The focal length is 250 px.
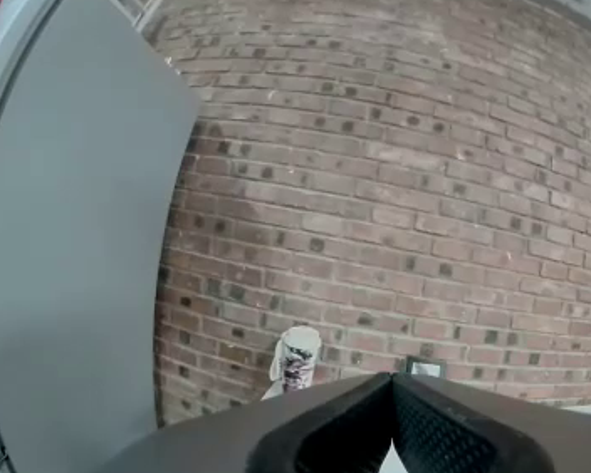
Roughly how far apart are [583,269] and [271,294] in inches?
38.22

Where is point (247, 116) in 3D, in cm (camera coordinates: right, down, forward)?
(-15.6, -35.7, 76.0)

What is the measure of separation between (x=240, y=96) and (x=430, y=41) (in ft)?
2.079

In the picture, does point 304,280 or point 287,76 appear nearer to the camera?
point 304,280

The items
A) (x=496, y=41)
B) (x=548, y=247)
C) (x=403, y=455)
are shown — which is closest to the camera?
(x=403, y=455)

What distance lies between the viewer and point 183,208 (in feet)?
2.588

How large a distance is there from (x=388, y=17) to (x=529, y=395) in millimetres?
1348

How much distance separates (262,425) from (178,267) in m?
0.789

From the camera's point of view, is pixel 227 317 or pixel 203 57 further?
pixel 203 57

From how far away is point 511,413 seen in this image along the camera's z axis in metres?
0.047

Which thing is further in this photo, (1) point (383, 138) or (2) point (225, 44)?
(2) point (225, 44)

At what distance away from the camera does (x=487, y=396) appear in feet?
0.203

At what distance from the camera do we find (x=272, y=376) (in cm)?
58.2

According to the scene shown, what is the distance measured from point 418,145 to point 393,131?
8.1cm

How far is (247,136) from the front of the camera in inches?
29.64

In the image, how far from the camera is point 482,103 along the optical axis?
0.578 m

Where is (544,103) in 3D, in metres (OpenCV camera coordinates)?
(0.773, -0.479, 0.516)

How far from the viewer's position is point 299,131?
0.712 m

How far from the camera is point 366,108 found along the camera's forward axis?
2.191 feet

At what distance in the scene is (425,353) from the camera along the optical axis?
573 millimetres

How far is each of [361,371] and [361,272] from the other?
0.275 meters

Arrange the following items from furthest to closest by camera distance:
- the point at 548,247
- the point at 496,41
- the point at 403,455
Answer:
the point at 496,41 → the point at 548,247 → the point at 403,455

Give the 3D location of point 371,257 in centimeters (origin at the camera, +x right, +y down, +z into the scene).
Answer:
(19.4, 5.4, 63.3)
